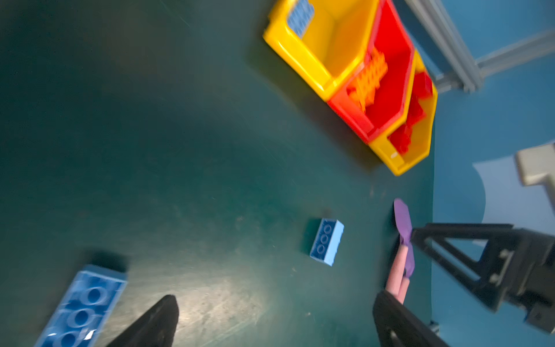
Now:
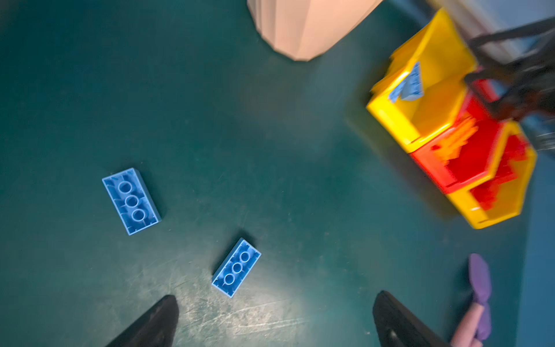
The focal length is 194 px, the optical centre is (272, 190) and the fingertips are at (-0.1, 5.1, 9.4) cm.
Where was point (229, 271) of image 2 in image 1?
[64, 328]
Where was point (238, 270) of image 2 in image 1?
[84, 320]
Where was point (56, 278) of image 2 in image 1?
out of view
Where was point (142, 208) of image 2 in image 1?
out of view
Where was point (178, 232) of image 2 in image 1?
out of view
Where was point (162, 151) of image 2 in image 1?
out of view
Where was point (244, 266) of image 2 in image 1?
[101, 307]
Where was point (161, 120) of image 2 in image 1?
out of view
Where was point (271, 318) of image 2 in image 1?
out of view
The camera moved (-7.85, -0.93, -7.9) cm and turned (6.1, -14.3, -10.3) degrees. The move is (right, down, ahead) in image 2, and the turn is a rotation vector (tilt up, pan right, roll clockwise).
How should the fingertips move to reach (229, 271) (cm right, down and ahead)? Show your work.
Match in image 1: (64, 328)
Lens distortion: small
With the camera's turn undone = (64, 328) rotated by (-6.1, 14.3, 10.3) degrees = (120, 297)
Parallax in x = 120 - 229 = -109 px
Pixels from centre = 120 - 272 = -152 px
Depth = (focal length * move right - pixels from centre * move ahead) / parallax = (194 * (-7.85) - (-152) * (-7.9)) / (-109) = (-1522.9 - 1200.8) / (-109) = -2723.7 / (-109) = 25.0 cm
Right of the camera ~ -5.6 cm
Down from the camera ~ 9.6 cm
Offset = (right, down, depth) - fingertips = (-5.6, 9.6, 25.0) - (-0.1, 5.1, 9.4) = (-5.5, 4.5, 15.6) cm
Between the fingers? no
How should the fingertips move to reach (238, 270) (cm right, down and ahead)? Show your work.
Match in image 1: (84, 320)
Lens distortion: small
With the camera's turn undone = (84, 320) rotated by (-6.1, 14.3, 10.3) degrees = (135, 295)
Parallax in x = 135 - 238 = -103 px
Pixels from centre = 135 - 272 = -137 px
Depth = (focal length * move right - pixels from centre * move ahead) / parallax = (194 * (-7.85) - (-137) * (-7.9)) / (-103) = (-1522.9 - 1082.3) / (-103) = -2605.2 / (-103) = 25.3 cm
Right of the camera ~ -4.5 cm
Down from the camera ~ 9.6 cm
Offset = (right, down, depth) - fingertips = (-4.5, 9.6, 25.3) - (-0.1, 5.1, 9.4) = (-4.4, 4.5, 15.9) cm
Between the fingers? no
